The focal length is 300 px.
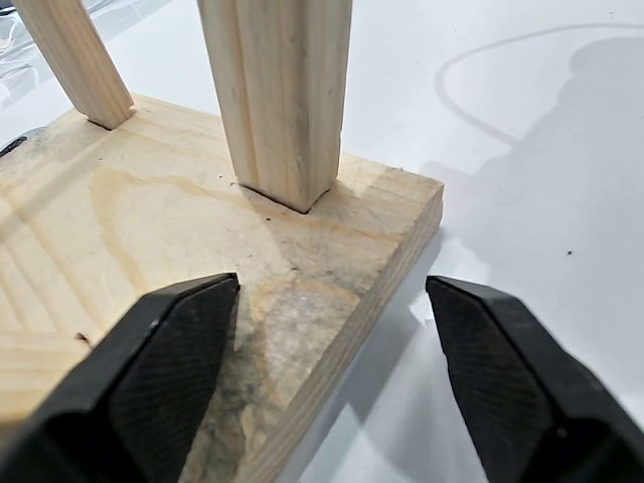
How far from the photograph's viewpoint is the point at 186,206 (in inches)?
4.92

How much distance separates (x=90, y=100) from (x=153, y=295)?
0.16 metres

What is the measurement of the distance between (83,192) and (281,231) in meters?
0.10

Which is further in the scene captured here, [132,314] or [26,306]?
[26,306]

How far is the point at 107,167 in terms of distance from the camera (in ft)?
0.49

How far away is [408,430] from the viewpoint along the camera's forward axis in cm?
9.3

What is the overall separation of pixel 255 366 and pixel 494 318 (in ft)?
0.20

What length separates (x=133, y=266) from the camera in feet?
0.36

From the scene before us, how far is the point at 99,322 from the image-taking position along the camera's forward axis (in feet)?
0.33

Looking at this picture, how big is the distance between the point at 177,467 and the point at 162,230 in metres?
0.08

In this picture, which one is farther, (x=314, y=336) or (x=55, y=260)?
(x=55, y=260)

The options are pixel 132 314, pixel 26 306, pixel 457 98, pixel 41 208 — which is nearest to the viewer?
pixel 132 314

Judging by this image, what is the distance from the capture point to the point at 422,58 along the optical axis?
215mm

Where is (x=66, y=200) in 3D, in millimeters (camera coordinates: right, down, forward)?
(-118, -28, 137)

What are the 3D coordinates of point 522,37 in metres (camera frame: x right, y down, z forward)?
(0.135, -0.156, 0.210)

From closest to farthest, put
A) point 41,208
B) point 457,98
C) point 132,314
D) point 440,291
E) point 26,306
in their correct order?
point 132,314 < point 440,291 < point 26,306 < point 41,208 < point 457,98

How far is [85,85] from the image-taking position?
16.0 centimetres

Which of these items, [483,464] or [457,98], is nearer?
[483,464]

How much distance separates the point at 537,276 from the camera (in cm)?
11.6

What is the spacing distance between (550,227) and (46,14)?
25.4 cm

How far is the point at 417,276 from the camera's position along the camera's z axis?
0.408 ft

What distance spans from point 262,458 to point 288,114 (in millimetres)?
94

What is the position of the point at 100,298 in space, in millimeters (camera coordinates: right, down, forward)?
(-78, 12, 105)
